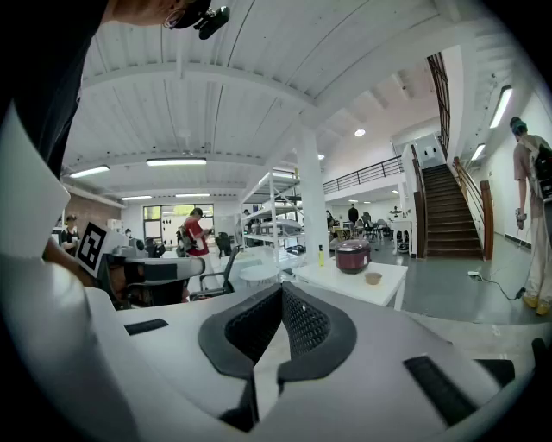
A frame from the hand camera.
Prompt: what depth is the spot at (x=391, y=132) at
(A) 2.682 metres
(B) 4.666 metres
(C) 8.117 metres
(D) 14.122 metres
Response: (B)

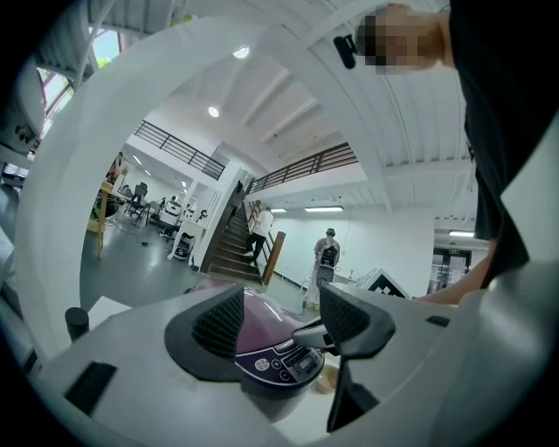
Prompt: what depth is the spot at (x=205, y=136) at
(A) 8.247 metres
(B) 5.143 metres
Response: (B)

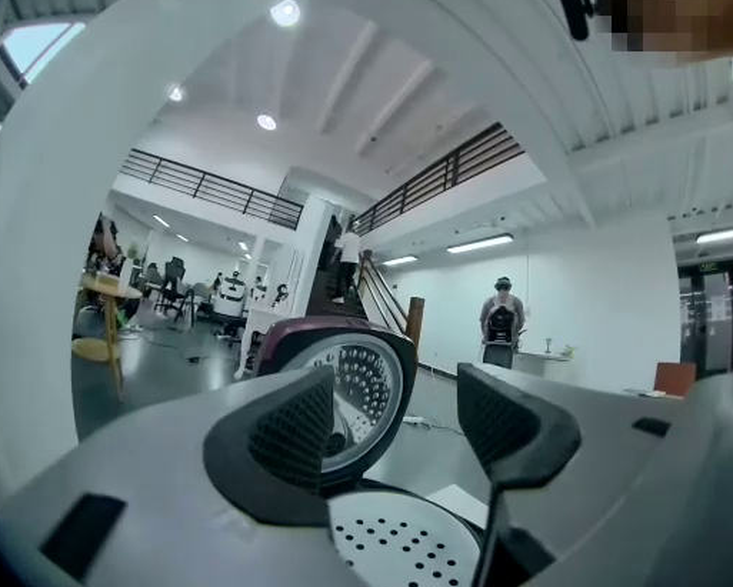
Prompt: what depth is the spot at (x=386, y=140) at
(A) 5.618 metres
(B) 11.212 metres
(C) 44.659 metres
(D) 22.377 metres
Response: (A)

